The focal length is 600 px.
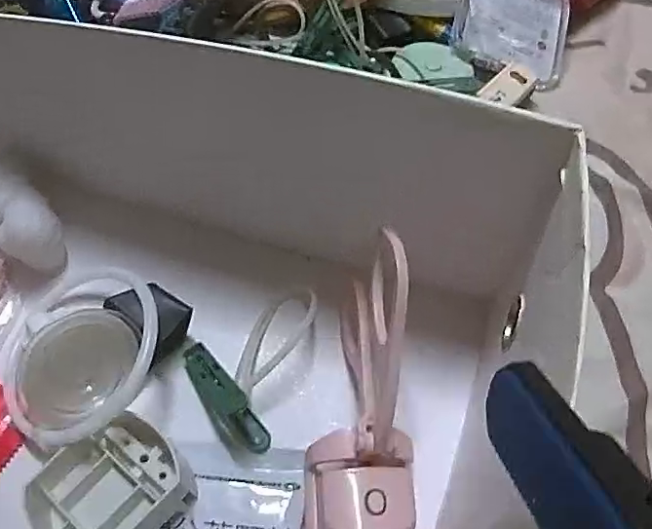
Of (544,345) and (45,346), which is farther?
(45,346)

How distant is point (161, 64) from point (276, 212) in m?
0.083

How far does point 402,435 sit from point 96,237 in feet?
0.566

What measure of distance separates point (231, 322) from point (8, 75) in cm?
15.0

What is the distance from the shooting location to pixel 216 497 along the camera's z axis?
0.216 m

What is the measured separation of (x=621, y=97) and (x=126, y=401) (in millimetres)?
335

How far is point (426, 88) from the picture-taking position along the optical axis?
17.6 centimetres

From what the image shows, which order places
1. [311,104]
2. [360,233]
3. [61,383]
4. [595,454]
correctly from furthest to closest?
[360,233] → [61,383] → [311,104] → [595,454]

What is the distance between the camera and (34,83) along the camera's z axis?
230mm

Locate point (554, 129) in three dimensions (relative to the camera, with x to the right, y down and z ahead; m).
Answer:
(0.071, -0.039, 0.173)

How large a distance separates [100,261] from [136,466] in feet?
0.349

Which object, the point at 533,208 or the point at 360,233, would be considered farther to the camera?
the point at 360,233

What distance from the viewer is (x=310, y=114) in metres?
0.201

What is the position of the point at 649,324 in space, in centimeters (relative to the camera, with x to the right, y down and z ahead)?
(16.0, 3.3, 26.6)

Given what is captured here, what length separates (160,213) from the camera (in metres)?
0.288

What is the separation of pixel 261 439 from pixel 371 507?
53 millimetres

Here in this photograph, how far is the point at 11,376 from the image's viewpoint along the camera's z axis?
239mm

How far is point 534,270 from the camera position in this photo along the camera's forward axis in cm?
19.8

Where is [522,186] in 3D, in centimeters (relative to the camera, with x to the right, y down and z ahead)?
(6.7, -2.5, 19.6)

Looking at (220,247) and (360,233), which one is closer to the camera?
(360,233)

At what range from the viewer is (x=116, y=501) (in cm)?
20.5

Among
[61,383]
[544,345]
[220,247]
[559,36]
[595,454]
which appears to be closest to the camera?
[595,454]

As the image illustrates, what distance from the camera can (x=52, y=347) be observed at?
0.215 m
